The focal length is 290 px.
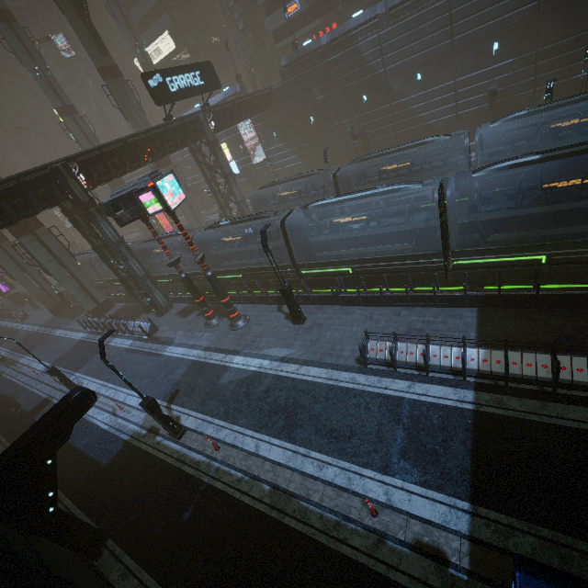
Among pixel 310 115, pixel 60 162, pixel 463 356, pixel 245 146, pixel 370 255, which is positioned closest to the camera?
pixel 463 356

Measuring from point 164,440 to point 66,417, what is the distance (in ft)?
16.3

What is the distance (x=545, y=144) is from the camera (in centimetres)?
1484

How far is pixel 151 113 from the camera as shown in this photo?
7212 centimetres

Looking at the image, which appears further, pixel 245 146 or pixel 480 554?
pixel 245 146

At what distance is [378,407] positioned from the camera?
426 inches

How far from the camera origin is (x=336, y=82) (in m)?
31.8

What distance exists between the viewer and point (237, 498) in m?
10.0

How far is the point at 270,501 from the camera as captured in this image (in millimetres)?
9586

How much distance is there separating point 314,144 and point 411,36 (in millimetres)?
13837

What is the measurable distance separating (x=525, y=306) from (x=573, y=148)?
581 centimetres

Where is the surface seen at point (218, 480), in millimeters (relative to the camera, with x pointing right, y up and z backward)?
(-2794, -6857, -10836)

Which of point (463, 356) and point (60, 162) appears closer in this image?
point (463, 356)

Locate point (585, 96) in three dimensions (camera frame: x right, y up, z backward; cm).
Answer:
(1369, 929, -1380)

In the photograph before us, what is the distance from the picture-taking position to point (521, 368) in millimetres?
9594

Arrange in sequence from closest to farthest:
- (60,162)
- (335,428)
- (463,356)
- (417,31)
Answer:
(463,356)
(335,428)
(60,162)
(417,31)

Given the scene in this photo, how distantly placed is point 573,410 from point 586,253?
20.5 feet

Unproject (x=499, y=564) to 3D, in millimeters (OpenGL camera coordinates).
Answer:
(4668, -6151, -6684)

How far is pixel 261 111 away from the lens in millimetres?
34750

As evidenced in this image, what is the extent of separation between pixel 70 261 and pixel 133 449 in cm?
2112

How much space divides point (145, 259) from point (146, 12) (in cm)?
4755

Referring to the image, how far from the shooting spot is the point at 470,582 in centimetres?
665

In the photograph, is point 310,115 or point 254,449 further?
point 310,115
